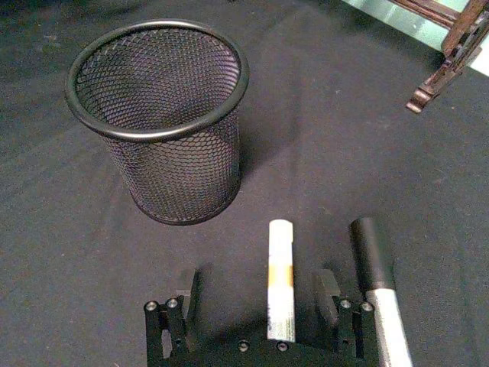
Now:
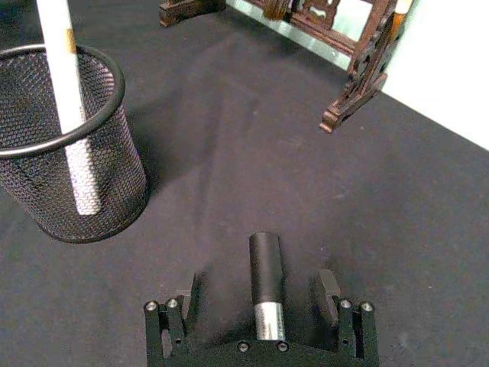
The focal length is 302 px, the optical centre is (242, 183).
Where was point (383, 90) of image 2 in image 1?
[472, 66]
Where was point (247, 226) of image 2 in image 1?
[346, 211]
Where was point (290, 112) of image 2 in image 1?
[374, 90]
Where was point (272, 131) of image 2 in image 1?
[357, 111]
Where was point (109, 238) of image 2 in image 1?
[206, 220]
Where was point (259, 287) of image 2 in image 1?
[371, 274]
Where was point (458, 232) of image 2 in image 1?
out of view
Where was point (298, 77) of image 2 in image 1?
[377, 53]
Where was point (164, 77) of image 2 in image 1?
hidden
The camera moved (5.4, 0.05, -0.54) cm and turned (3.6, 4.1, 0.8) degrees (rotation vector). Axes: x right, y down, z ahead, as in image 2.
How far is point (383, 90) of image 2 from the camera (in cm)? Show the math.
Same point in image 1: (472, 66)
Lens distortion: small
Corrected for the turn = (472, 66) rotated by (-3.6, -4.1, -0.8) degrees = (434, 90)
Disparity in x = 434 - 383 = 51 px
Pixels from centre = 434 - 242 = 192 px
Depth = (focal length · move right - pixels from centre · move ahead) / disparity = (302 · 5.4 - 192 · (-0.54)) / 51 = (1630.8 - (-103.68)) / 51 = 1734.48 / 51 = 34.0 cm
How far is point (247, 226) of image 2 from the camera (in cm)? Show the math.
Same point in image 1: (346, 211)
Lens distortion: small
Corrected for the turn = (346, 211) rotated by (-3.6, -4.1, -0.8) degrees = (324, 228)
Disparity in x = 324 - 247 = 77 px
Pixels from centre = 324 - 242 = 82 px
Depth = (focal length · move right - pixels from centre · move ahead) / disparity = (302 · 5.4 - 82 · (-0.54)) / 77 = (1630.8 - (-44.28)) / 77 = 1675.08 / 77 = 21.8 cm
